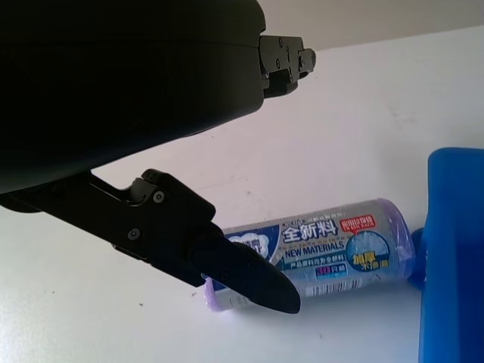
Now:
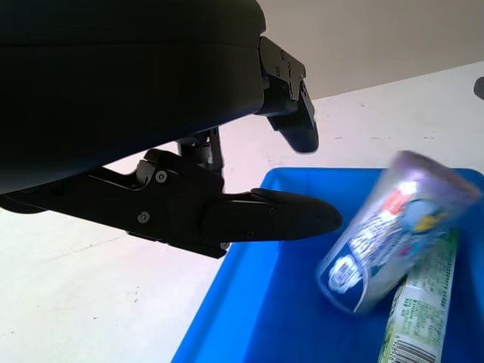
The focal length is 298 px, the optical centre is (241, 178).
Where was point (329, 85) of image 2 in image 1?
out of view
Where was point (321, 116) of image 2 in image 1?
[473, 56]
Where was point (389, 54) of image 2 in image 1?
out of view
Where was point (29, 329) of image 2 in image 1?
[58, 312]
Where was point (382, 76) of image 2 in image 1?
out of view
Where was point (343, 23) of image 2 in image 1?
out of view
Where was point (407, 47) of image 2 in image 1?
out of view
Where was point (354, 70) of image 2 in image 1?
out of view
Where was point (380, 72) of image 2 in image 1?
out of view
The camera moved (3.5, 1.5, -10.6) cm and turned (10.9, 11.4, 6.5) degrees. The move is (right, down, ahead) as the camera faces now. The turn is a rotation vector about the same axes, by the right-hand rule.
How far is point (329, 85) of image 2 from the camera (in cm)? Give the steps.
Match in image 1: out of view, so can't triangulate
Estimated depth ≈ 52.4 cm
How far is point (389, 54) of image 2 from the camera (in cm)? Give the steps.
Match in image 1: out of view, so can't triangulate
Estimated depth ≈ 50.3 cm
